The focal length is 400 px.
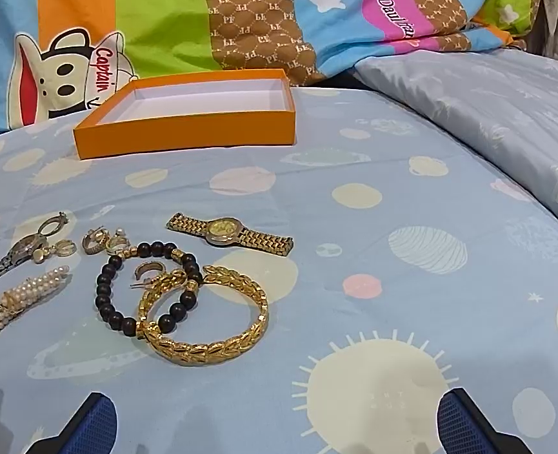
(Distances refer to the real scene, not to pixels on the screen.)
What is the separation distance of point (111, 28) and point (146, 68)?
0.093 m

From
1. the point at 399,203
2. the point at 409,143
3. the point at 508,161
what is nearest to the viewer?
the point at 399,203

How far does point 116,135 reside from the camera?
34.0cm

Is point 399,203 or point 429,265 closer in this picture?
point 429,265

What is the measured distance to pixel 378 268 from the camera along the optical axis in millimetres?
211

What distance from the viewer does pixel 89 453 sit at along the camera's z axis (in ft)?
0.275

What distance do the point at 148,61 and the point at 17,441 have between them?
57.5cm

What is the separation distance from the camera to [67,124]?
0.452m

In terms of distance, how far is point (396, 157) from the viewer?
33.6 centimetres

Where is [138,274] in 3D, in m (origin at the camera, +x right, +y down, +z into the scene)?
(-0.076, 0.024, 0.206)

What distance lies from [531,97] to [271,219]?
449 mm

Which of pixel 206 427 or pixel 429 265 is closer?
pixel 206 427

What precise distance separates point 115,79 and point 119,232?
1.396 feet

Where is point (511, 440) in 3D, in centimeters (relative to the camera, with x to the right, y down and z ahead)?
(5.6, 4.8, 7.3)

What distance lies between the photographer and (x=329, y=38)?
1.892ft

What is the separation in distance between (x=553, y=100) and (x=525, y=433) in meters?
0.532

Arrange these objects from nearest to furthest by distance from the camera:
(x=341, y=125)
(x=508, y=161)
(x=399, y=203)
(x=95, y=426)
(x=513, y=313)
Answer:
(x=95, y=426), (x=513, y=313), (x=399, y=203), (x=508, y=161), (x=341, y=125)

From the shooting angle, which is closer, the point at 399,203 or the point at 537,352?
the point at 537,352

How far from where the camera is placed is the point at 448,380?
151mm

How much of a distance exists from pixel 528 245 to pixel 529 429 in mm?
142

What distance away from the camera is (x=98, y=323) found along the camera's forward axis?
0.587 ft

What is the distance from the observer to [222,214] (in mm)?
259

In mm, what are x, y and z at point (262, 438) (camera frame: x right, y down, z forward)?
(-6, 77, 132)
